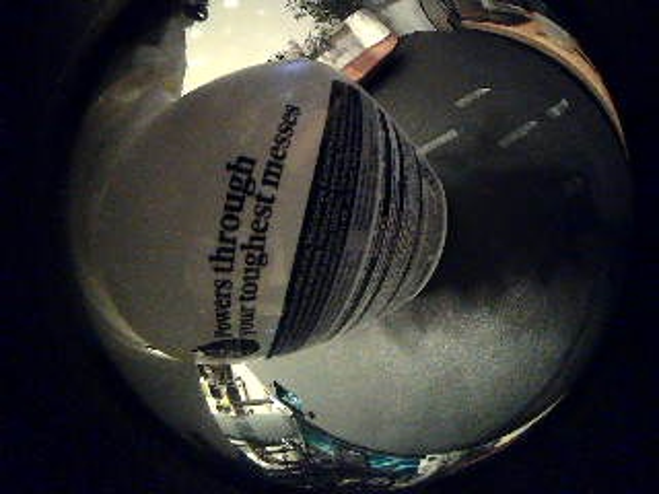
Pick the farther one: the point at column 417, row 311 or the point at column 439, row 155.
point at column 439, row 155
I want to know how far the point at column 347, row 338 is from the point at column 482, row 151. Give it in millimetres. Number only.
214
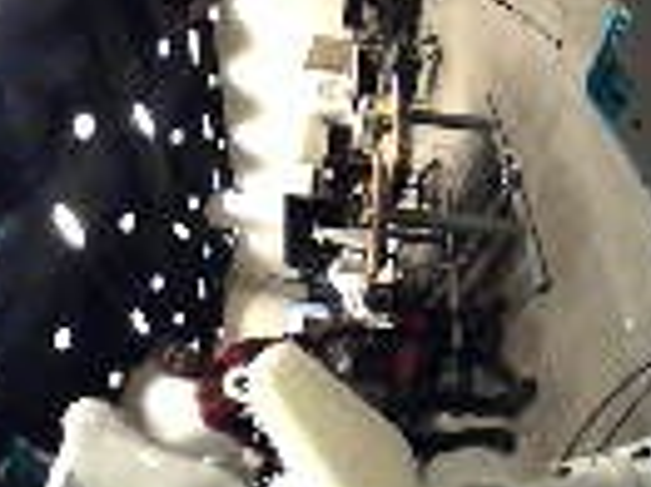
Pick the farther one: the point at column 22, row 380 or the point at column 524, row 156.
point at column 22, row 380
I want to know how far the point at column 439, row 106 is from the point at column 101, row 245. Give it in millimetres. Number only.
4485
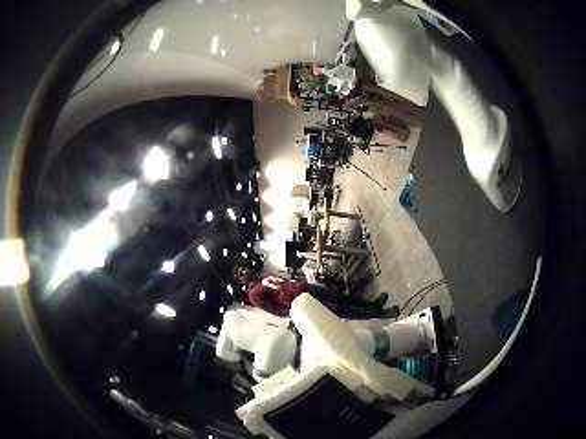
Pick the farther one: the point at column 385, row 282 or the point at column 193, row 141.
point at column 193, row 141
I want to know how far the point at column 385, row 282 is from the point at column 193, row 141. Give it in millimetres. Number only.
4823
